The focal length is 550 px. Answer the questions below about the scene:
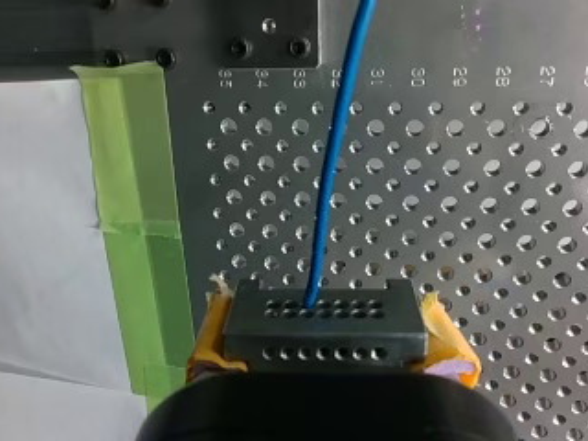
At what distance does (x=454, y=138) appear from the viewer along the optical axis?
27.9 cm

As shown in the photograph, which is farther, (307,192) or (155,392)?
(155,392)

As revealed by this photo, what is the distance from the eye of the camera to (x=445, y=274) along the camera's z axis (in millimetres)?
307

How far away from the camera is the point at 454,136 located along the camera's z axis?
279 mm

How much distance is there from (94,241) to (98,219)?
0.02m

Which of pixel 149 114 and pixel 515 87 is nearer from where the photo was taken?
pixel 515 87

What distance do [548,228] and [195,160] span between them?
0.20 metres

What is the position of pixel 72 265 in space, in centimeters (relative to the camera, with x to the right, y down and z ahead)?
(-14.1, 2.9, 35.9)

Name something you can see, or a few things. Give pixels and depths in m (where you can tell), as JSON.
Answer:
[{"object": "green tape", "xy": [135, 184], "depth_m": 0.329}, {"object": "blue cable", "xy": [333, 166]}]

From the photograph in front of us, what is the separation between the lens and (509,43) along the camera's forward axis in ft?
0.85

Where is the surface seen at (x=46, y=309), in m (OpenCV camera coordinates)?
(-0.165, 0.060, 0.376)

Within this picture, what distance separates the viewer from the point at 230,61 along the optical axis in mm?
288

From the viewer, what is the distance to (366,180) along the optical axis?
0.973 ft

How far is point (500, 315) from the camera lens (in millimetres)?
305

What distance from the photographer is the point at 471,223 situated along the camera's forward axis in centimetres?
29.4

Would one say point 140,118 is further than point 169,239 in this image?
No

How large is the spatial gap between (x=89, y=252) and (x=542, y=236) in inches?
10.52
